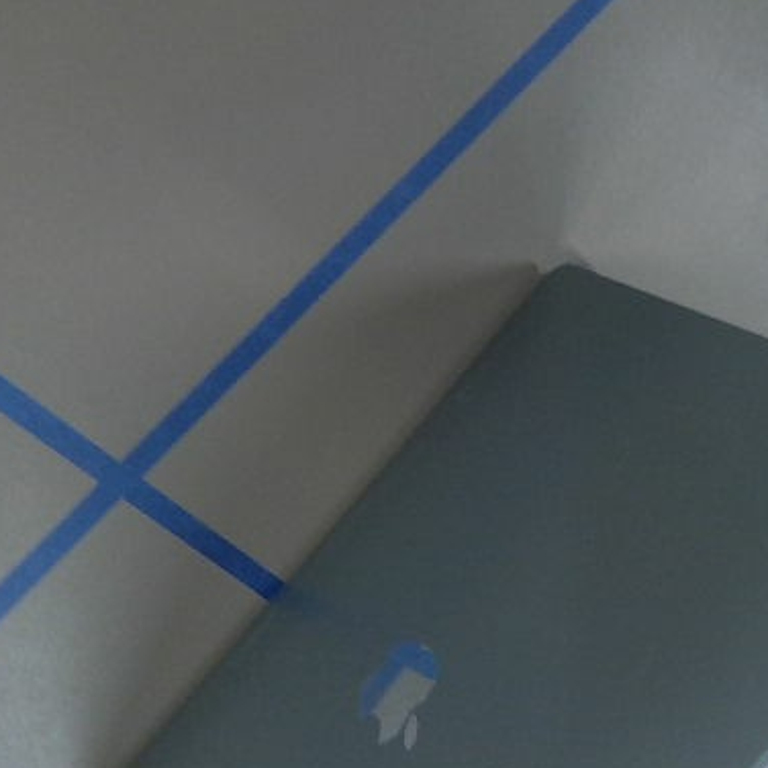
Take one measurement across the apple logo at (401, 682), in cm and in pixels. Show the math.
Physical size ~ 3.2 cm
Opposite edges: (380, 742), (415, 643)
Size in the image = sqrt((415 - 380)**2 + (742 - 643)**2) = 105 px
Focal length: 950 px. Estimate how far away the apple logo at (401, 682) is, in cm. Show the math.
Depth = focal length * physical size / size in the image = 950 * 3.2 / 105 = 29.0 cm
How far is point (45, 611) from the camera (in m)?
0.35
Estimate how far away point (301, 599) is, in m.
0.37
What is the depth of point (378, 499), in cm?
37.4
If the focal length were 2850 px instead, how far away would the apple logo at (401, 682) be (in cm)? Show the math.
Depth = focal length * physical size / size in the image = 2850 * 3.2 / 105 = 86.9 cm
